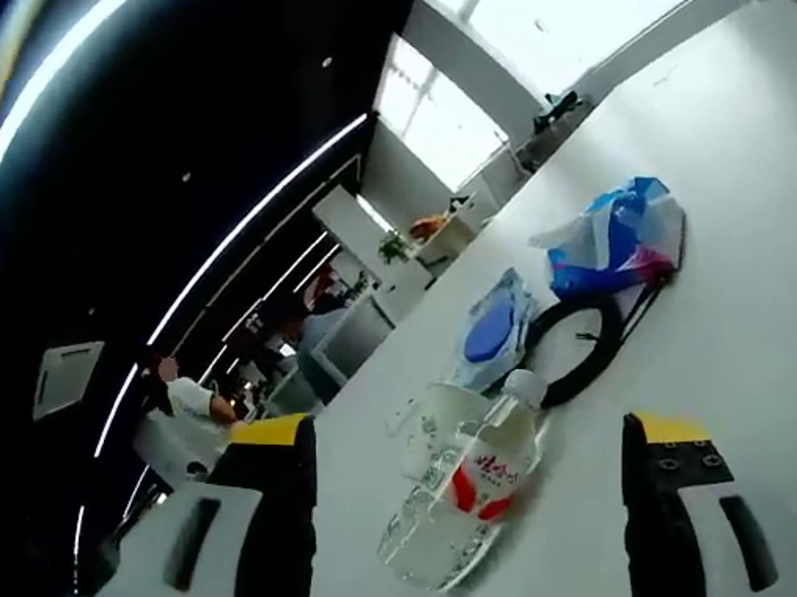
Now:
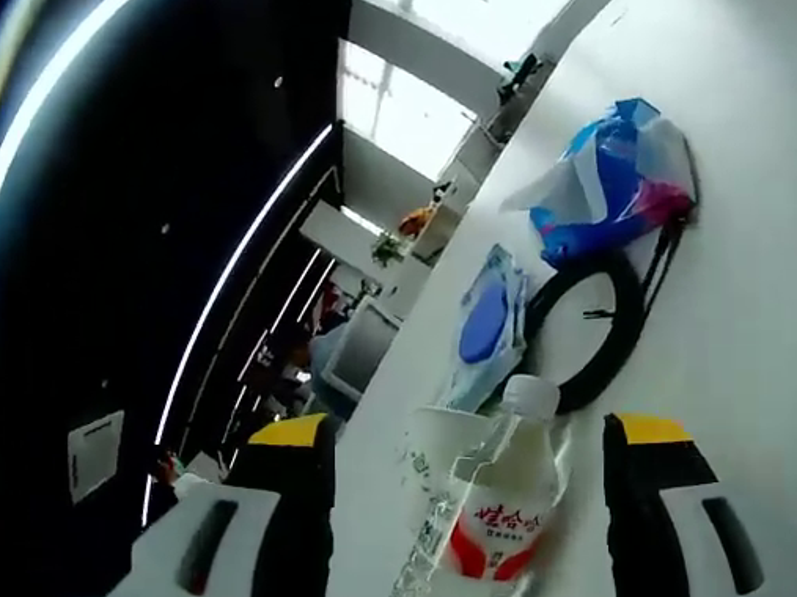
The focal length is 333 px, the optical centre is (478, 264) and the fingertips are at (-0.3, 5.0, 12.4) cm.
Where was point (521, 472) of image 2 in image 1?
[511, 438]
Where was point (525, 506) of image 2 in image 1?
[510, 463]
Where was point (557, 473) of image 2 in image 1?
[535, 448]
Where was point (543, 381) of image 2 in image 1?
[537, 378]
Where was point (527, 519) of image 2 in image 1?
[510, 473]
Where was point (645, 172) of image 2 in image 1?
[643, 239]
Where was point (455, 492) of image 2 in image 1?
[460, 444]
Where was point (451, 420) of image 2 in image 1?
[459, 395]
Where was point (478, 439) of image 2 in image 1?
[480, 412]
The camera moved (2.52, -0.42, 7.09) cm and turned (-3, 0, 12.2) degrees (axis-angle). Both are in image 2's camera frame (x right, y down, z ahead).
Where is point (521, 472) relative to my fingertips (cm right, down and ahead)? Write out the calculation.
Same point in image 1: (511, 438)
Lens distortion: too large to triangulate
Depth by eye ≈ 15.4 cm
Right of the camera ≈ 2.3 cm
Down from the camera ≈ 11.3 cm
From the fingertips = (right, down, depth) - fingertips = (2.3, 11.3, 15.4) - (-0.3, 5.0, 12.4) = (2.6, 6.3, 3.0) cm
Would the fingertips close on that exact spot? no
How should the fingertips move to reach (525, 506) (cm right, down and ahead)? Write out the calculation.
Same point in image 1: (510, 463)
Lens distortion: too large to triangulate
Depth by eye ≈ 14.0 cm
Right of the camera ≈ 2.5 cm
Down from the camera ≈ 12.8 cm
From the fingertips = (right, down, depth) - fingertips = (2.5, 12.8, 14.0) - (-0.3, 5.0, 12.4) = (2.8, 7.8, 1.6) cm
Would the fingertips close on that exact spot? no
